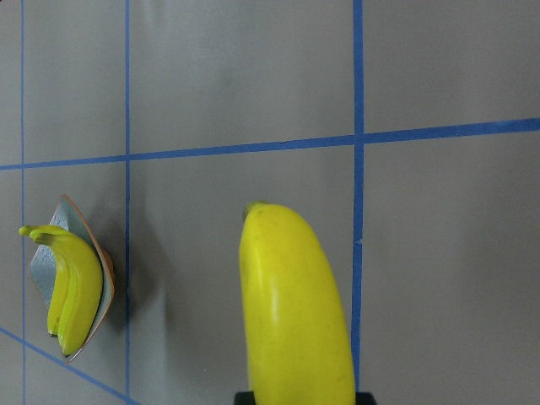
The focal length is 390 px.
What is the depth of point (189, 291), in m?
0.553
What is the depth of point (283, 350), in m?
0.138
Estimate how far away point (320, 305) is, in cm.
14.3
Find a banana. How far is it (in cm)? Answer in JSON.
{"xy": [297, 337], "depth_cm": 13.8}
